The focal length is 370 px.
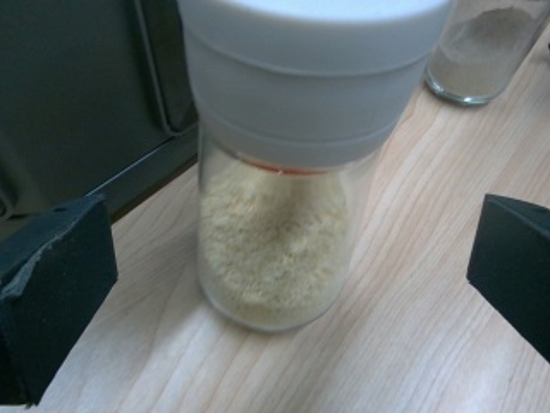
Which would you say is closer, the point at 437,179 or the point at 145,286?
the point at 145,286

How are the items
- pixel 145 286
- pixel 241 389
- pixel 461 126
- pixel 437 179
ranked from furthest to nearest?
pixel 461 126
pixel 437 179
pixel 145 286
pixel 241 389

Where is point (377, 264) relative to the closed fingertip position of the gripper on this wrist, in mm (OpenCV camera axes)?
(38, 19, 51)

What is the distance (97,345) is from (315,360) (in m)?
0.078

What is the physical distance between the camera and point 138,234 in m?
0.161

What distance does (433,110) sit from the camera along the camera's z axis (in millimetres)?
242

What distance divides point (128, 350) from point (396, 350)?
9.8cm

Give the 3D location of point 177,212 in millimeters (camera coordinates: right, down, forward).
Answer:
(-45, 3, 171)

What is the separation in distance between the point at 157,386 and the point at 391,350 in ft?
0.279

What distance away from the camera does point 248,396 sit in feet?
0.409

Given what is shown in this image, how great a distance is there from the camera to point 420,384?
133mm

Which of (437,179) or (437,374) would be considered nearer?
(437,374)

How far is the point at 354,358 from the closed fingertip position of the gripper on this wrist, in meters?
0.060

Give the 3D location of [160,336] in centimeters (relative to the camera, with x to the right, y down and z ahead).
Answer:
(-4.2, 4.7, 13.4)

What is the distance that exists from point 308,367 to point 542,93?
0.862 ft

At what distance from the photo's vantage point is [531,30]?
0.719 ft

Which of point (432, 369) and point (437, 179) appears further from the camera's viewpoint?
point (437, 179)

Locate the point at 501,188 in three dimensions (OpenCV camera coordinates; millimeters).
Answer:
(120, -10, 203)

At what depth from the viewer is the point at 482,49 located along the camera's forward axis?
22.5cm

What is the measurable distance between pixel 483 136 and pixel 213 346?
0.200 meters

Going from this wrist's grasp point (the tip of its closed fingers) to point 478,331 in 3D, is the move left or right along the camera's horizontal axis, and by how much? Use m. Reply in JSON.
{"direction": "right", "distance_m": 0.074}

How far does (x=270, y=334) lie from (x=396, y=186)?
0.103 meters

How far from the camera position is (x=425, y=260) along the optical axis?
16.8 centimetres

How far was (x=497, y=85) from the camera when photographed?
0.795 ft

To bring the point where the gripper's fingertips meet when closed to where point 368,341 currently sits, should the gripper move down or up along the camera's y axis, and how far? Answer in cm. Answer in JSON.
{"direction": "down", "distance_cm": 4.5}

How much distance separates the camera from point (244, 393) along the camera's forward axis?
12.5 cm

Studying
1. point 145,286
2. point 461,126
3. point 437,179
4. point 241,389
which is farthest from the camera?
point 461,126
